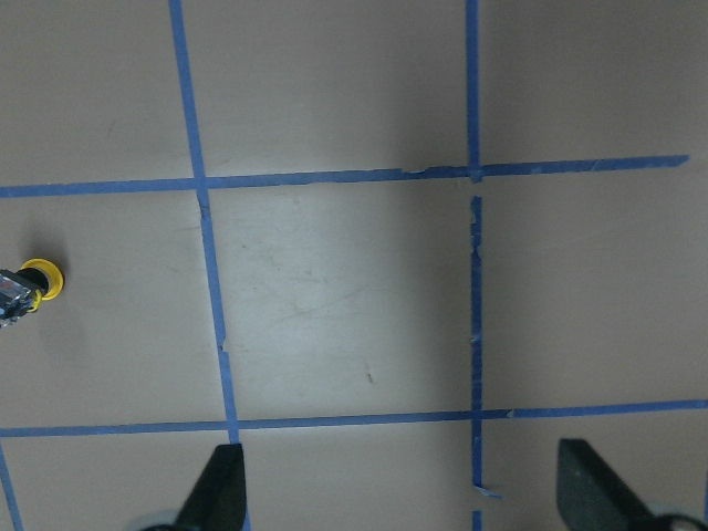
What's the spatial distance between the spot at pixel (458, 64) and the spot at pixel (440, 97) in centimeters? Number only. Answer: 2.8
Estimate depth: the spot at pixel (426, 164). [centimeters] Number only. Answer: 42.0
Estimate the distance from the camera to the spot at pixel (437, 190). [centimeters] Number only. Answer: 42.6
Depth reading at the spot at pixel (357, 116) in centimeters? Number only. Answer: 40.8
Depth of the spot at pixel (498, 310) from the viewer in centimeters? Number only. Answer: 45.6
